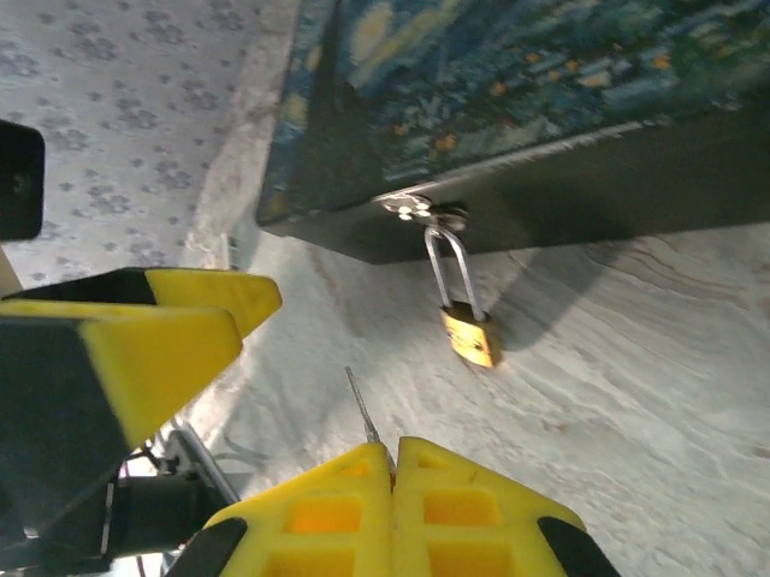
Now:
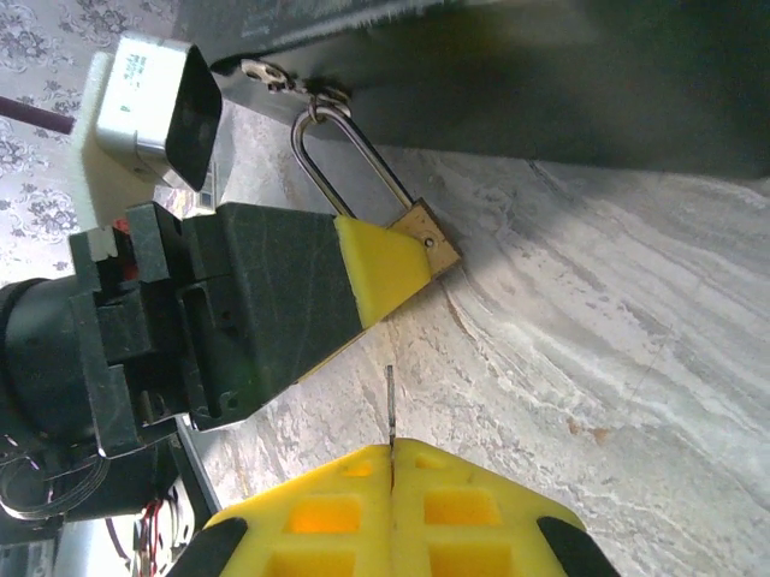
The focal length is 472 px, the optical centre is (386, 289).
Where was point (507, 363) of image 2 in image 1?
[501, 389]
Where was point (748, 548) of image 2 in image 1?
[646, 482]
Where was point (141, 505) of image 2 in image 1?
[179, 541]
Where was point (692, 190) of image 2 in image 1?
[605, 276]
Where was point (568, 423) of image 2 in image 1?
[543, 424]
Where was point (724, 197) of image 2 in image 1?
[623, 281]
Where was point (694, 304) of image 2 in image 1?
[611, 344]
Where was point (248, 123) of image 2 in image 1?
hidden
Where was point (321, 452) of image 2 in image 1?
hidden
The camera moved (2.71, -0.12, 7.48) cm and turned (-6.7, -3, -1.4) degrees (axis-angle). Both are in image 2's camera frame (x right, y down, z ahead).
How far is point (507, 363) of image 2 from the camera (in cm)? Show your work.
Same point in image 1: (501, 389)
Lens distortion: small
Without the rotation = (501, 389) rotated by (6.7, 3, 1.4) degrees = (523, 337)
Shift in y = 337 - 363 = -26 px
Pixels from centre = 337 - 289 = 48 px
Depth = (focal length * move down - pixels from centre * move ahead) / shift = (472 * (-0.12) - 48 * 7.48) / (-26) = (-56.64 - 359.04) / (-26) = -415.68 / (-26) = 16.0 cm
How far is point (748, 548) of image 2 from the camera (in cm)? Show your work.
Same point in image 1: (646, 482)
Lens distortion: small
Without the rotation = (646, 482) rotated by (6.7, 3, 1.4) degrees = (664, 431)
Shift in y = 431 - 548 = -117 px
Pixels from centre = 431 - 289 = 142 px
Depth = (focal length * move down - pixels from centre * move ahead) / shift = (472 * (-0.12) - 142 * 7.48) / (-117) = (-56.64 - 1062.16) / (-117) = -1118.8 / (-117) = 9.6 cm
